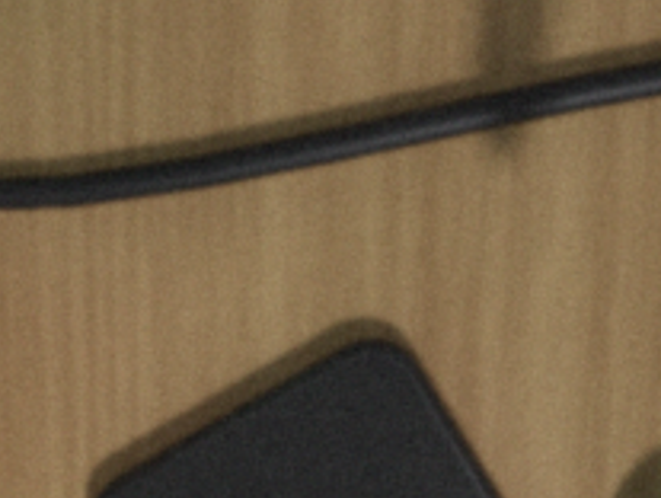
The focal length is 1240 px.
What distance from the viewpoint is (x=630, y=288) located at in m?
0.238

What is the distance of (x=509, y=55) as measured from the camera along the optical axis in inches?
9.19

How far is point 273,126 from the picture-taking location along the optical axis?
239 millimetres

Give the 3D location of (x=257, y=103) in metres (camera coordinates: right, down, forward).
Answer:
(-0.014, -0.028, 0.239)

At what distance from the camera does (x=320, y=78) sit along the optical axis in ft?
0.777

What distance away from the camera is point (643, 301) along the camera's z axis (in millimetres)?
238

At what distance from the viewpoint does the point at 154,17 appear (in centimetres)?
23.8

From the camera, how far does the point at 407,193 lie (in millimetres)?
239

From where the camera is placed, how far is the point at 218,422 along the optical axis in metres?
0.241

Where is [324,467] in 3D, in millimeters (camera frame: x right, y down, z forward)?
(-1, 42, 239)

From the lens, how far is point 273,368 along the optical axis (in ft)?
0.807

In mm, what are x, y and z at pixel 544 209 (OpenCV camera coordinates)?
(40, -7, 237)
